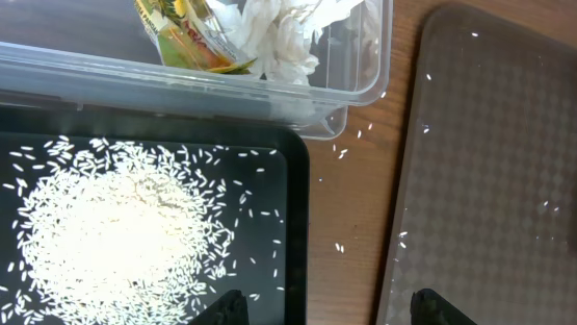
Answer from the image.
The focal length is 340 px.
Measured against the claw, the black tray at pixel (23, 126) lies left.
The depth of the black tray at pixel (23, 126) is 0.23 m.
